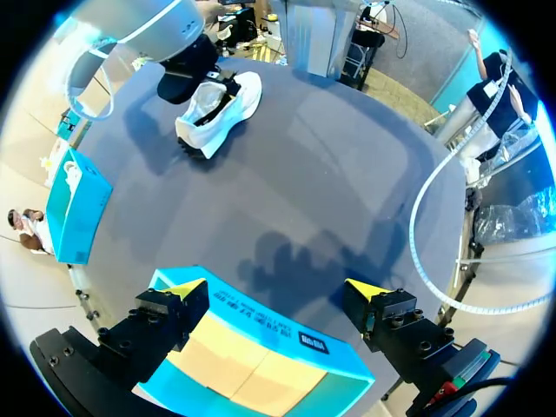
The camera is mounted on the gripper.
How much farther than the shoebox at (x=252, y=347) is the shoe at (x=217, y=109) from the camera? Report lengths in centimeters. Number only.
7.1

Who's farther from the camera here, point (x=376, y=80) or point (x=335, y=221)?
point (x=376, y=80)

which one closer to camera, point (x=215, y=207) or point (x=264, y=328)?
point (x=264, y=328)

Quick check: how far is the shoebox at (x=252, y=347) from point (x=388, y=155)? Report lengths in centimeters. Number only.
54.6

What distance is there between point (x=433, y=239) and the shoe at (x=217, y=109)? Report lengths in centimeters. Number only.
62.7

